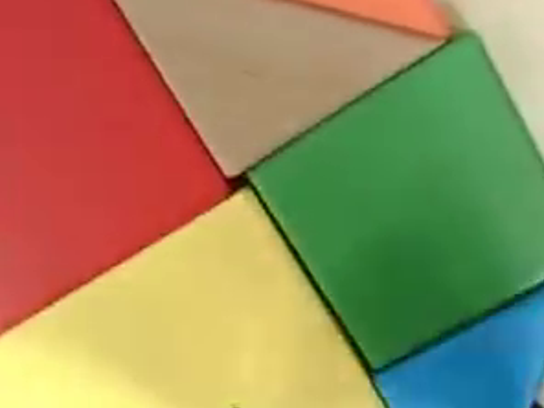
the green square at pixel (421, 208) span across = 3 centimetres
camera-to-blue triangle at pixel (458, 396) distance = 12 centimetres
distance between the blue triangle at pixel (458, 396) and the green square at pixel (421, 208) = 3 centimetres
